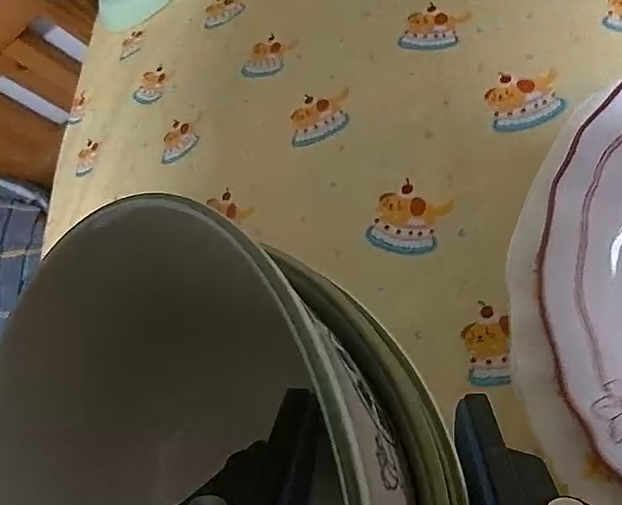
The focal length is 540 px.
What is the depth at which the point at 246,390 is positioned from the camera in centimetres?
14.4

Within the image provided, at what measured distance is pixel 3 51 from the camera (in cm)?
67.2

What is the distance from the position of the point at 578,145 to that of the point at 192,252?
0.131 meters

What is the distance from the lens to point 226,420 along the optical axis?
14.6 cm

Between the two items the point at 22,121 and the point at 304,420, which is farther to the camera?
the point at 22,121

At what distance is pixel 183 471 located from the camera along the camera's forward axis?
0.480ft

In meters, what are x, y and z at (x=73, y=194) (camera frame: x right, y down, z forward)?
(-0.204, -0.050, 0.427)

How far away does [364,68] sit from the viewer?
0.299m

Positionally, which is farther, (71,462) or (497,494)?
(71,462)

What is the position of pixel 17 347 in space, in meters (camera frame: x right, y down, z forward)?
(-0.080, 0.025, 0.129)

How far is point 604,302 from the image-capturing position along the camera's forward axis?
0.157 meters

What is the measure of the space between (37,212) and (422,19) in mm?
902

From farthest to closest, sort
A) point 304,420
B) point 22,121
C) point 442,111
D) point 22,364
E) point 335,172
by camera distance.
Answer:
point 22,121 > point 335,172 > point 442,111 > point 22,364 > point 304,420

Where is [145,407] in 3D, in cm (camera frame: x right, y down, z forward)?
(-4.9, 4.4, 14.8)

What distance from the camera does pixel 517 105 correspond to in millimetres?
241

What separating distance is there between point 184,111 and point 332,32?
4.88 inches

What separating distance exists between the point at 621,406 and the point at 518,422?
64 mm

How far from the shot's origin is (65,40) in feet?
2.302

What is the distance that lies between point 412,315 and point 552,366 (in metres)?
0.087

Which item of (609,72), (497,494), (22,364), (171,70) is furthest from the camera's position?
(171,70)

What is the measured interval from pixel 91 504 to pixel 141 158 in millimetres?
295

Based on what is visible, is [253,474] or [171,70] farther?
[171,70]

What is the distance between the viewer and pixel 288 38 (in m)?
0.344
